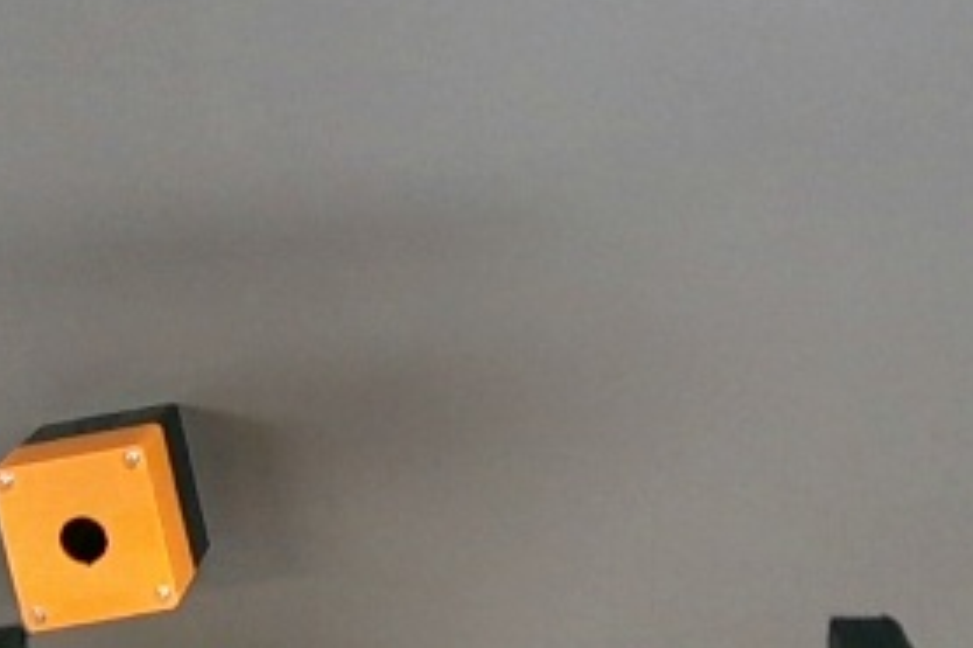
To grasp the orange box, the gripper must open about 8.6 cm.
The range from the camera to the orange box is 61.6 cm.
